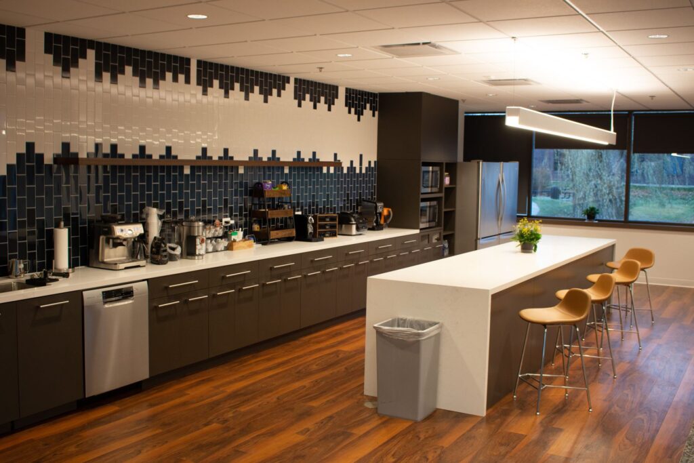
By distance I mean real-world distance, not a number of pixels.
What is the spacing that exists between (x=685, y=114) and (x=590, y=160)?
1.48m

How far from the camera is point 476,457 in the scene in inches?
154

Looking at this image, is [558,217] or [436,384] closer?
[436,384]

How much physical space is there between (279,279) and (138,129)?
1780mm

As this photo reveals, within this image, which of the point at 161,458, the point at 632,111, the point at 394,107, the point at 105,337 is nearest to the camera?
the point at 161,458

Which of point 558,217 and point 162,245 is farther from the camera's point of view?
point 558,217

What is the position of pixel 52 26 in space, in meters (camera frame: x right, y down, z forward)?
(-1.96, -1.36, 4.57)

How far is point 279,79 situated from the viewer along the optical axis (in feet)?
23.0

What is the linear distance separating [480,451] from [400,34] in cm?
276

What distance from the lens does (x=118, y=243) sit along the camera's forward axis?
5.07m

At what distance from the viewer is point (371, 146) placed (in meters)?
8.63

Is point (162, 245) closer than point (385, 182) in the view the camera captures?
Yes

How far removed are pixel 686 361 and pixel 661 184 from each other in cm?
493

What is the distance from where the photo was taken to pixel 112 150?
5.29 metres

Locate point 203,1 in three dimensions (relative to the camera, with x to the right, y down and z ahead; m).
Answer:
(-0.81, -1.30, 3.87)

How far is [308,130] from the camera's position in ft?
24.5

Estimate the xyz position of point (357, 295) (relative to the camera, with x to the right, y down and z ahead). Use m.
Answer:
(0.11, 0.70, 7.42)

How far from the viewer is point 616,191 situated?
10578 millimetres

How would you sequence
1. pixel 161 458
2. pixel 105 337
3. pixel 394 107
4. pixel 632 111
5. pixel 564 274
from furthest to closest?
1. pixel 632 111
2. pixel 394 107
3. pixel 564 274
4. pixel 105 337
5. pixel 161 458

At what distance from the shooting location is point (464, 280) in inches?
190

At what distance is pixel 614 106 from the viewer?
32.0 ft

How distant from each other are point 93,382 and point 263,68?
3367mm

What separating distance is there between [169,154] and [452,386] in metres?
3.02
